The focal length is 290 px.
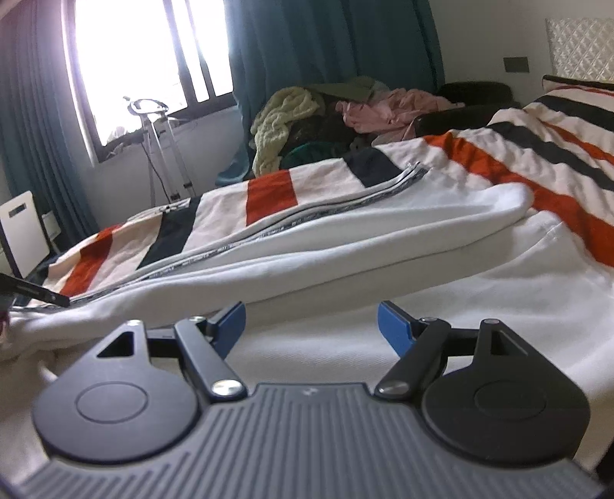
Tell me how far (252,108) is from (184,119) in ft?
1.486

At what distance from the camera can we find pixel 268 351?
20.3 centimetres

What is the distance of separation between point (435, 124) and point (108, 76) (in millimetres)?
1965

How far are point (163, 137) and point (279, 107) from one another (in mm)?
698

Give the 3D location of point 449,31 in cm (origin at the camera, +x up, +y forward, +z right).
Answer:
(135.4, 133.6, 88.9)

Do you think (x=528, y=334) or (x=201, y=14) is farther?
(x=201, y=14)

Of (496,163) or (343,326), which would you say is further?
(496,163)

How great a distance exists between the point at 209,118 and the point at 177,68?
0.454m

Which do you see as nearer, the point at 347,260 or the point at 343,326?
the point at 343,326

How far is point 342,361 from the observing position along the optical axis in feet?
0.610

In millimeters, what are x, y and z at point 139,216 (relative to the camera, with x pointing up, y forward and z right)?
(54, 584, -410)

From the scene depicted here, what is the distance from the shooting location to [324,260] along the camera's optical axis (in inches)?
10.03

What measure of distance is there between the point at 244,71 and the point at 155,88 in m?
0.652

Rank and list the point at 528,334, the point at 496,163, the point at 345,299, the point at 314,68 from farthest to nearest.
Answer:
the point at 314,68 > the point at 496,163 > the point at 345,299 > the point at 528,334

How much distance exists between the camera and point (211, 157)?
1.547m

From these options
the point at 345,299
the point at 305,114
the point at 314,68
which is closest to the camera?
the point at 345,299

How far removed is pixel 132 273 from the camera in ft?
1.245

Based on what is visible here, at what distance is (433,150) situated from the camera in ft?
1.749

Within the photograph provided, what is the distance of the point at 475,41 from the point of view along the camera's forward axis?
1.187m

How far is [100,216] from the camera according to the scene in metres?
1.510

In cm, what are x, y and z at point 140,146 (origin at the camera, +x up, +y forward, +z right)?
(56.4, 144.4, -104.8)

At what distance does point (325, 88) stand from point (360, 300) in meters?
1.405

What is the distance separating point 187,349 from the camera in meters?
0.073
